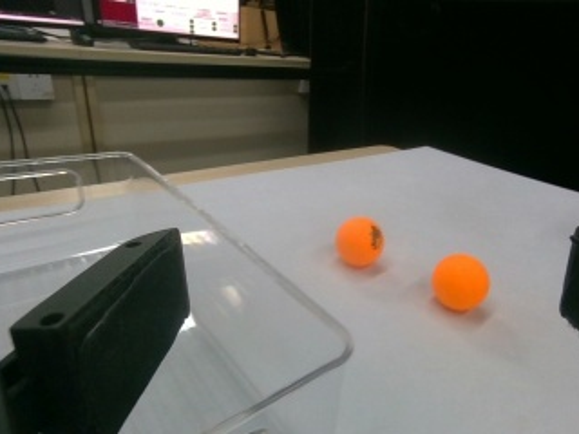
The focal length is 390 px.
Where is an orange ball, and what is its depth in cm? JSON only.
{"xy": [359, 239], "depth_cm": 30.8}
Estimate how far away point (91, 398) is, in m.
0.056
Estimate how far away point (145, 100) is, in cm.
141.5
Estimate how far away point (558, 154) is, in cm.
91.8
